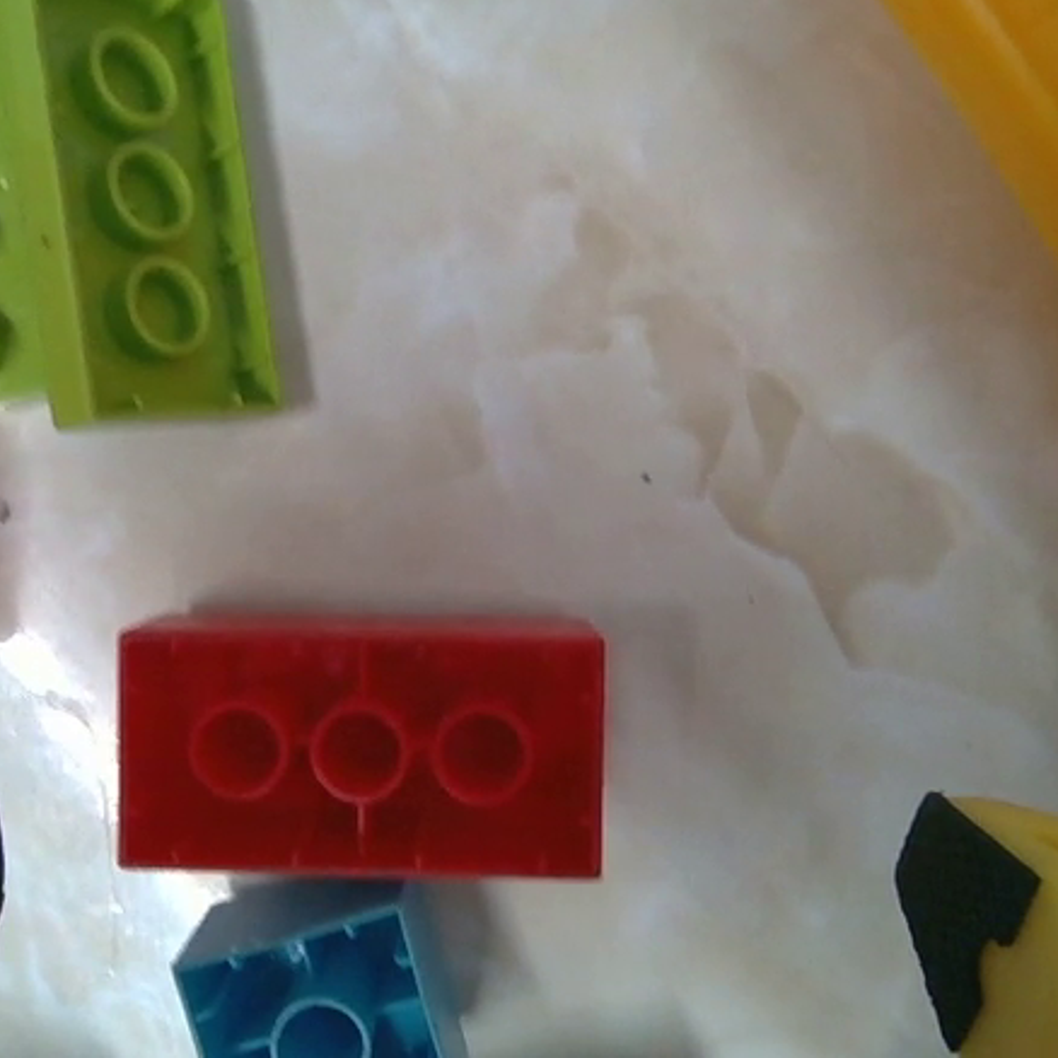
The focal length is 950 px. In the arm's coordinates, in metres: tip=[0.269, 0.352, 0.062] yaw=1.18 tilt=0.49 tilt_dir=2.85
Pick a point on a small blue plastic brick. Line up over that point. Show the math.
Small blue plastic brick: pixel (315, 993)
Where the gripper would land: (455, 776)
Offset right in the image ≈ -0.018 m
Offset up in the image ≈ -0.030 m
Image right, in the arm's axes = (cos(yaw), sin(yaw)) = (cos(1.18), sin(1.18)) = (0.381, 0.925)
Image up, in the arm's axes = (-sin(yaw), cos(yaw)) = (-0.925, 0.381)
Move = offset right × image right + offset up × image up = -0.018 × (0.381, 0.925) + (-0.030) × (-0.925, 0.381) = (0.021, -0.028) m
New position = tip + move = (0.269, 0.352) + (0.021, -0.028) = (0.290, 0.324) m
Distance to move = √(0.021² + (-0.028)²) = 0.035 m
Already lined up (within 0.02 m)? 0.035 ≥ 0.02, so no
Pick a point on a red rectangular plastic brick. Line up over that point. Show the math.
Red rectangular plastic brick: pixel (363, 745)
Where the gripper would land: (455, 776)
Offset right in the image ≈ -0.012 m
Offset up in the image ≈ 0.003 m
Image right, in the arm's axes = (cos(yaw), sin(yaw)) = (cos(1.18), sin(1.18)) = (0.381, 0.925)
Image up, in the arm's axes = (-sin(yaw), cos(yaw)) = (-0.925, 0.381)
Move = offset right × image right + offset up × image up = -0.012 × (0.381, 0.925) + 0.003 × (-0.925, 0.381) = (-0.007, -0.010) m
New position = tip + move = (0.269, 0.352) + (-0.007, -0.010) = (0.262, 0.342) m
Distance to move = √((-0.007)² + (-0.010)²) = 0.012 m
Already lined up (within 0.02 m)? 0.012 < 0.02, so yes
